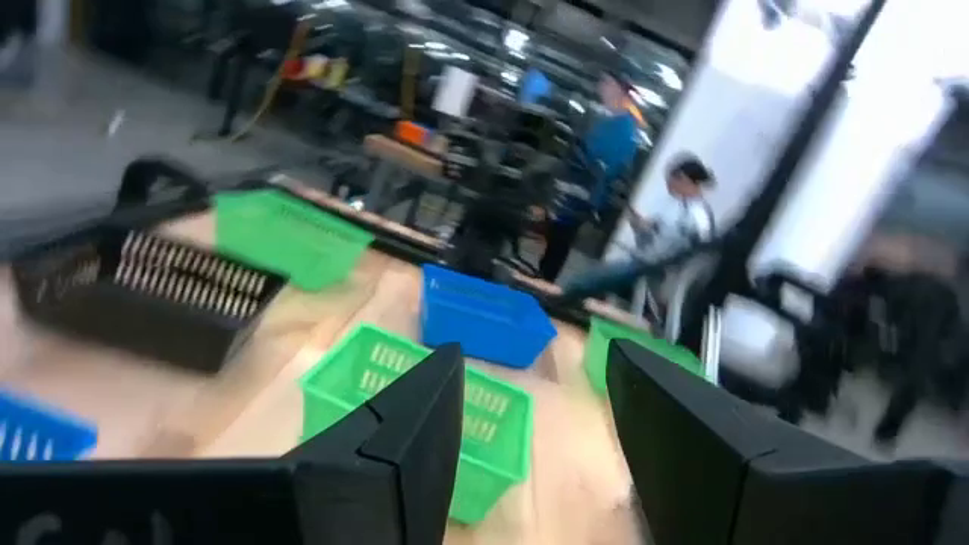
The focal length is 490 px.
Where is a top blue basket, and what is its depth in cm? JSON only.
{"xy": [479, 315], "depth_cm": 52.7}
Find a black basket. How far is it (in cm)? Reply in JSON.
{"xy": [106, 292], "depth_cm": 32.1}
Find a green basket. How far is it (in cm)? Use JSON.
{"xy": [277, 232], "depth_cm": 52.3}
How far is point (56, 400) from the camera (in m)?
0.286
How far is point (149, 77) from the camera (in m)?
4.171
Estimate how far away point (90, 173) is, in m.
2.481
